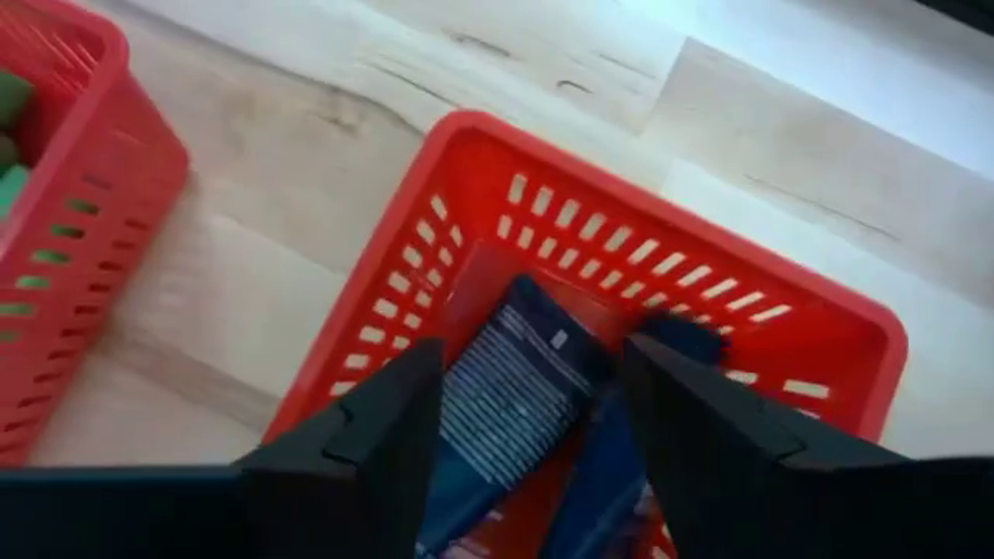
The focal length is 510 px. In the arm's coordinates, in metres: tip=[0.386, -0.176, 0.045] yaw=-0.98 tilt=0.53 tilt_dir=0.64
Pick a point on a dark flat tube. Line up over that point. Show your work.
Dark flat tube: at (513, 381)
Where the gripper would land: (534, 364)
Error right in the picture ~ -0.007 m
Error up in the picture ~ -0.005 m
Picture right, in the arm's axes = (cos(yaw), sin(yaw)) = (cos(-0.98), sin(-0.98)) = (0.557, -0.830)
Picture up, in the arm's axes = (-sin(yaw), cos(yaw)) = (0.830, 0.557)
Move = error right * picture right + error up * picture up = -0.007 * (0.557, -0.830) + (-0.005) * (0.830, 0.557) = (-0.008, 0.003) m
New position = tip + move = (0.386, -0.176) + (-0.008, 0.003) = (0.378, -0.173) m
Distance to move = sqrt((-0.008)**2 + 0.003**2) = 0.009 m
Lined up already (within 0.02 m)? 0.009 < 0.02, so yes
